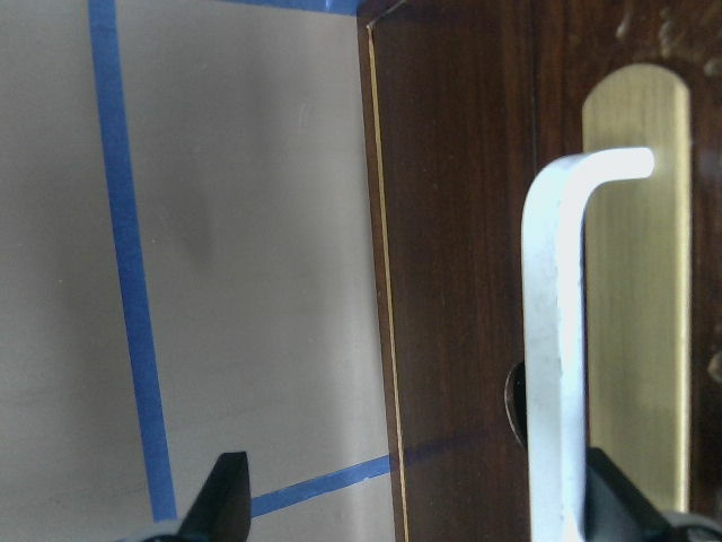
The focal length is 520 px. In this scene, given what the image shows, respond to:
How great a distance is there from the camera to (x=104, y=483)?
0.224m

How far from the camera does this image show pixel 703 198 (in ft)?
0.395

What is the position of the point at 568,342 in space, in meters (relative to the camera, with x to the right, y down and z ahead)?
(0.048, 0.017, 0.124)

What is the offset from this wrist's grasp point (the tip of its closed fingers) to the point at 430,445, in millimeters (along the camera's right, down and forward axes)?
(19, 25, 90)

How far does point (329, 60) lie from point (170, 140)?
8.8 cm

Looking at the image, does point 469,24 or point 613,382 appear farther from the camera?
point 469,24

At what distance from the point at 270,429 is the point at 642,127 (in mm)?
206

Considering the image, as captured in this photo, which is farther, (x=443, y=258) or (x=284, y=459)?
(x=284, y=459)

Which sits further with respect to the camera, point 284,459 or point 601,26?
point 284,459

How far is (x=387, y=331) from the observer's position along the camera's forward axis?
0.894 feet

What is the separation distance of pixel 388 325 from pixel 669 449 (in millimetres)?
155

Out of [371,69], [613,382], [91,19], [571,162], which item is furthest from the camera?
[371,69]

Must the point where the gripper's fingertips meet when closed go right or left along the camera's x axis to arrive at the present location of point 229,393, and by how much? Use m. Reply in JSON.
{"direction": "left", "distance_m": 0.076}

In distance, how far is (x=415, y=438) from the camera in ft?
0.858

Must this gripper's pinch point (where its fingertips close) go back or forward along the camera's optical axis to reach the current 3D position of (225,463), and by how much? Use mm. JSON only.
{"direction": "back", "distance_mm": 24}

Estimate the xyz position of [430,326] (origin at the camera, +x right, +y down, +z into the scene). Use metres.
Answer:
(0.030, 0.024, 0.237)

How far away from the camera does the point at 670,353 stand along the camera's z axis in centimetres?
13.0

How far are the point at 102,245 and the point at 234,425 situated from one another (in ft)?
0.331

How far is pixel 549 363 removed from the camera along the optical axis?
5.00 inches

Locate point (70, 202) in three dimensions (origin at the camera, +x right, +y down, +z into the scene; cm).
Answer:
(-11.9, -2.9, 21.2)

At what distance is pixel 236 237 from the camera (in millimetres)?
243

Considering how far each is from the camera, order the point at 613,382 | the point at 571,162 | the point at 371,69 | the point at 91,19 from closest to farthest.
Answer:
the point at 571,162 < the point at 613,382 < the point at 91,19 < the point at 371,69

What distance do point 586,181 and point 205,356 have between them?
182mm

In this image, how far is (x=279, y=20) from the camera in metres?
0.245

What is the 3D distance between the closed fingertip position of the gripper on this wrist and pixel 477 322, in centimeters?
6.8

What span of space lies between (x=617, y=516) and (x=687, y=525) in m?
0.015

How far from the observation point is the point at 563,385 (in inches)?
4.93
